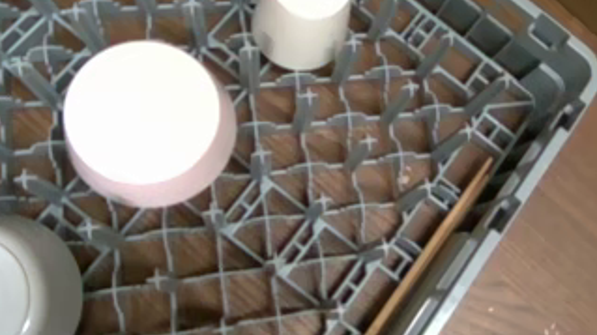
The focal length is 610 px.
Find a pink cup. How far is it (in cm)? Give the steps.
Location: (148, 109)
Endpoints: (149, 42), (149, 206)
Apparent size = 206 − 42 = 164 px
Physical size ≈ 11.1 cm
Distance from the camera = focal length × physical size ÷ apparent size = 610 × 11.1 ÷ 164 = 41.3 cm
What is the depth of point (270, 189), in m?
0.484
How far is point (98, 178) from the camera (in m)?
0.394
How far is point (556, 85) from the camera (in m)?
0.506
